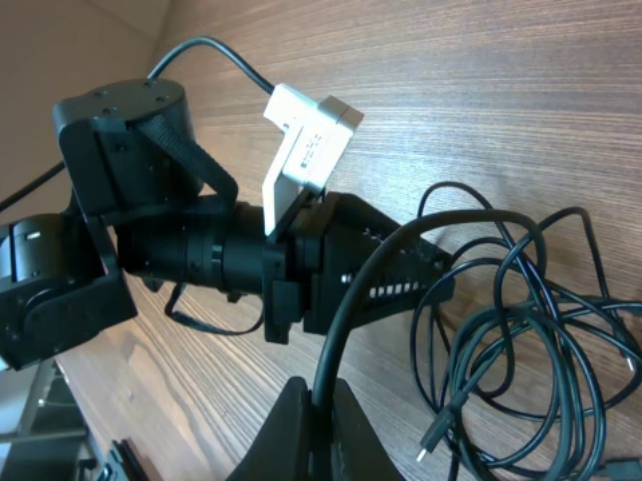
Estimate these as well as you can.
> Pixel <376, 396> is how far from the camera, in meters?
0.345 meters
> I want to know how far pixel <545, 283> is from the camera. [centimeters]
21.7 centimeters
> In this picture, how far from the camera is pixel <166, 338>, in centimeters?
58.9 centimeters
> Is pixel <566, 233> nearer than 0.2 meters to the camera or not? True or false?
false
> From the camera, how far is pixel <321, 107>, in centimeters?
21.3 centimeters
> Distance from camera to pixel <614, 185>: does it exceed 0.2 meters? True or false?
true
